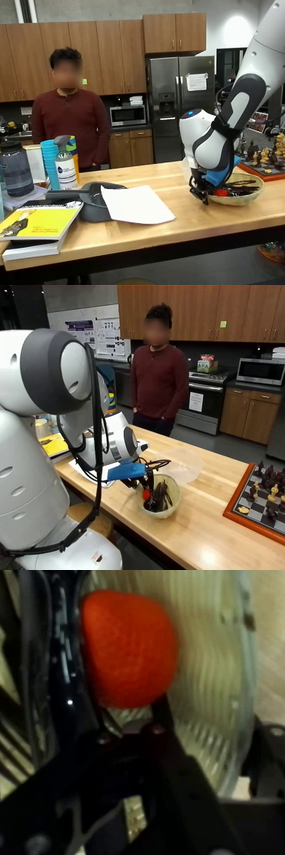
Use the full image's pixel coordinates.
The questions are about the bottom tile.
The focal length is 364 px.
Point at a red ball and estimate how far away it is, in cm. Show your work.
Pixel: (130, 648)
Endpoints: (125, 592), (137, 708)
Apparent span = sqrt((137 - 125)^2 + (708 - 592)^2) = 117 px
Real span: about 4.6 cm
Depth = focal length * real span / apparent span = 364 * 4.6 / 117 = 14.3 cm
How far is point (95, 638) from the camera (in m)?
0.132
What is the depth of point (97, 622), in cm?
13.1
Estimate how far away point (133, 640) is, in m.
0.135
